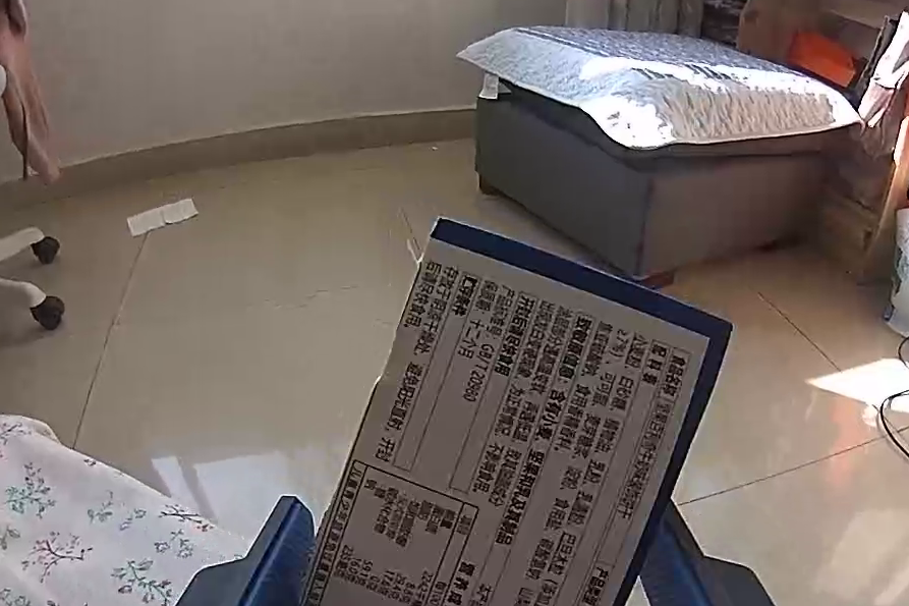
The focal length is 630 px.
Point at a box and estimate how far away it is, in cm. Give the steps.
Position in the image: (510, 493)
Endpoints: (349, 453), (644, 564)
Apparent size = √((644 - 349)² + (564 - 453)²) = 315 px
Physical size ≈ 5.4 cm
Depth = focal length · physical size / apparent size = 630 · 5.4 / 315 = 10.8 cm
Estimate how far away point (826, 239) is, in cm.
119.8
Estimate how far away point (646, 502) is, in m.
0.102
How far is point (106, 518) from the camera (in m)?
0.372
